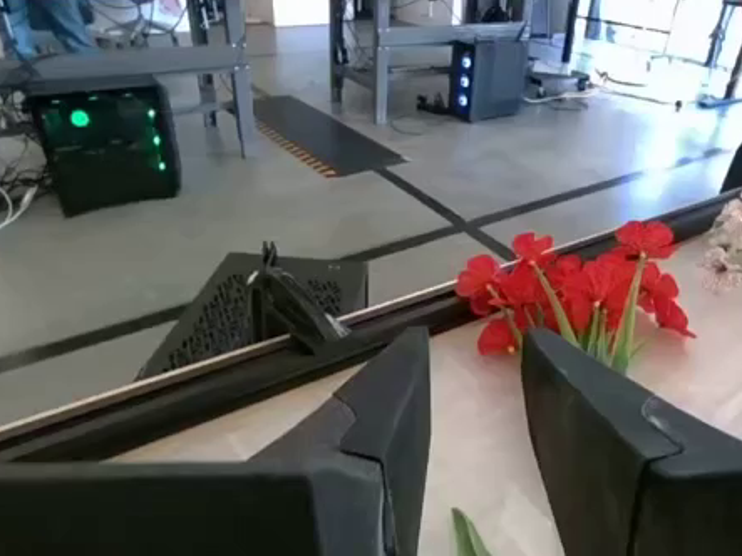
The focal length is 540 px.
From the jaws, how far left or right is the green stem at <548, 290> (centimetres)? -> 6.0 right
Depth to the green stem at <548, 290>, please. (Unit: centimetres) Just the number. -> 31.3
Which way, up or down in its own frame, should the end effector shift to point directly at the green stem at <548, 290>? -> down
